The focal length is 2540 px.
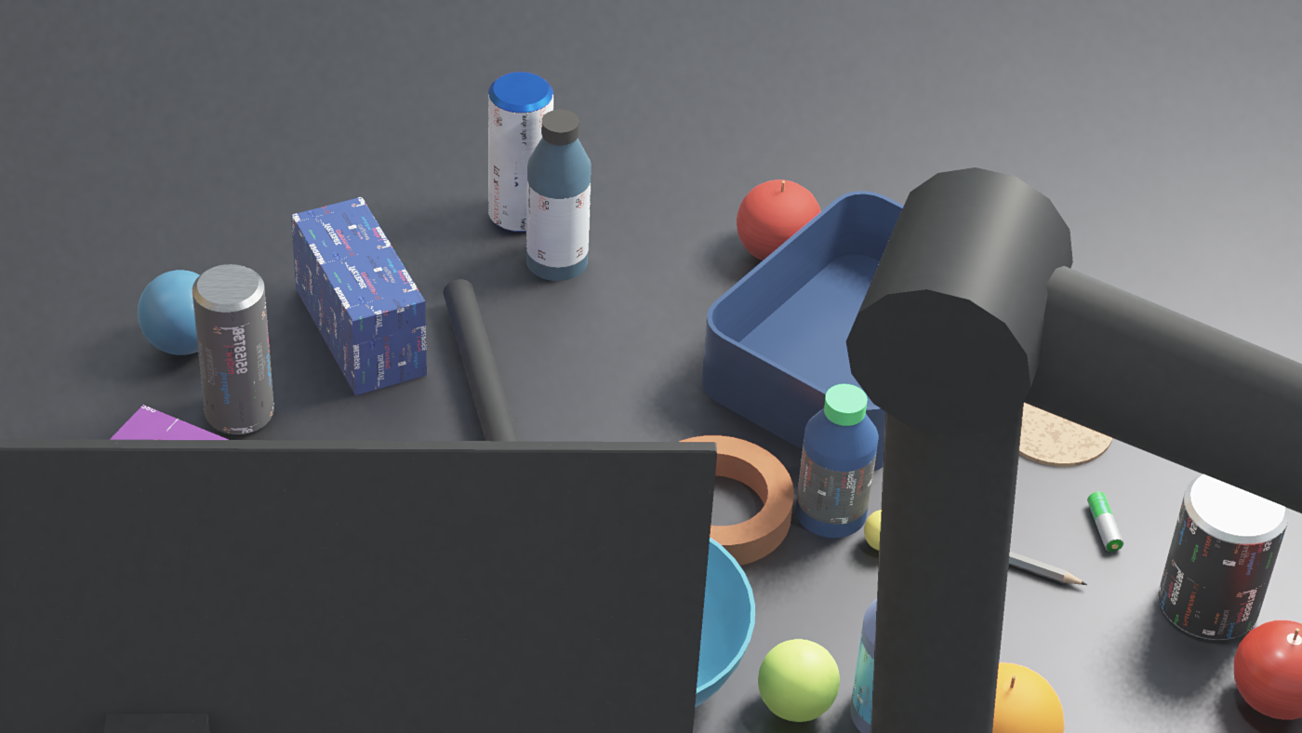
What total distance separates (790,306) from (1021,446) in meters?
0.234

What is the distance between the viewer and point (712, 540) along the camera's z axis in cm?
180.6

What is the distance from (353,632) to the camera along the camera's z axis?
1.363 meters

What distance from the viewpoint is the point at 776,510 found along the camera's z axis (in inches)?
74.45

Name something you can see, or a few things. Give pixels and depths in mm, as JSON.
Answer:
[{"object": "box", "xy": [359, 295], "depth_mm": 1962}, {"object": "can", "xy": [233, 349], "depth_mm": 1892}]

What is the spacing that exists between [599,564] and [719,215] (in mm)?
879

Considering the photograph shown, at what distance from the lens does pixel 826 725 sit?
1775mm

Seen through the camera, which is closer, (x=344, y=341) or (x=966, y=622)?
(x=966, y=622)

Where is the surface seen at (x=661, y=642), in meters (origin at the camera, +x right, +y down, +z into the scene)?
(0.006, 0.149, 1.379)

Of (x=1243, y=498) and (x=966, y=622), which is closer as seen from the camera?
(x=966, y=622)

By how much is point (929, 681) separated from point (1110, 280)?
0.939 m

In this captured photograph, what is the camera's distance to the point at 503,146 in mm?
2086

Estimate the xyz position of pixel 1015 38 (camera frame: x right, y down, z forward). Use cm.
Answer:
(34.1, -30.7, 238.7)

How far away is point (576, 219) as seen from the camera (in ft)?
6.781

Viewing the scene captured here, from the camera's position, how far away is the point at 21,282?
2075 mm

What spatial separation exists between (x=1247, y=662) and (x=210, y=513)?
2.648ft

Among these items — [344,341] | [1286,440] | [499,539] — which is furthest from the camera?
[344,341]

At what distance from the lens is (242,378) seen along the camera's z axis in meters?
1.914
